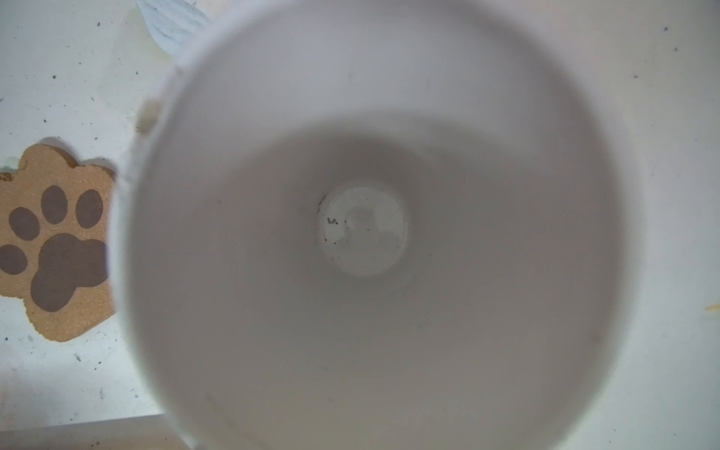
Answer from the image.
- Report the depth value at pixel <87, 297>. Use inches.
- Around 7.0 inches
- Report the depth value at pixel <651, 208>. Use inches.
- Around 6.1 inches
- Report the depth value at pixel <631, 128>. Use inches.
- Around 6.0 inches
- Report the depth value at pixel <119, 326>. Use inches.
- Around 7.2 inches
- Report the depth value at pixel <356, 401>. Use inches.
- Around 3.0 inches
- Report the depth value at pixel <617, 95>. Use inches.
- Around 6.0 inches
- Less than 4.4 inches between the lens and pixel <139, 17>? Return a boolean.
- False
